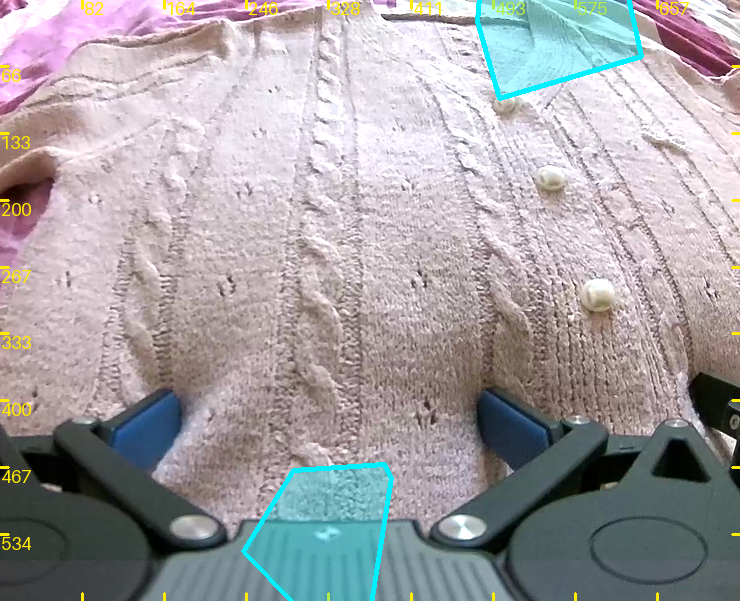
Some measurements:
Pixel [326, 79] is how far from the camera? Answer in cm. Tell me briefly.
Close to 26.0 cm.

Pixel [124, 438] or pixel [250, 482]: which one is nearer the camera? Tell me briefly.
Looks like pixel [124, 438].

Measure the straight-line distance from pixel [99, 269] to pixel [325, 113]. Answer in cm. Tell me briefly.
Just about 14.5 cm.

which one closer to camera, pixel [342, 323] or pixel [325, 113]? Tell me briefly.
Looks like pixel [342, 323].

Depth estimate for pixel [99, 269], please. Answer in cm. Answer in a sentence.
The depth is 15.9 cm.

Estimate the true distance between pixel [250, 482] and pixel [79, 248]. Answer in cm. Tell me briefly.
Straight line: 12.1 cm.

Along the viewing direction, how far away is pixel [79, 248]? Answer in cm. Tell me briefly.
Somewhere near 16.2 cm.

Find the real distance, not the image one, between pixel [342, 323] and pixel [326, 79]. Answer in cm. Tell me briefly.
Around 18.2 cm, point to point.

